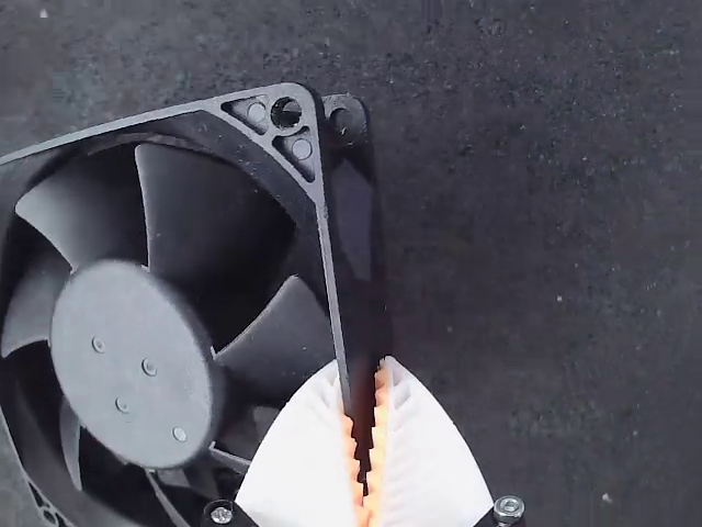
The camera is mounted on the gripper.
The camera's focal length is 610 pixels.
1. What's nearer the camera in this picture, point x=360, y=46 or point x=625, y=471?
point x=360, y=46
2. Depth estimate for point x=641, y=86, please.
154 mm
3. how far between point x=541, y=384 and point x=360, y=46
114 mm
4. How far is it from point x=264, y=49 over to point x=36, y=40?
84 mm
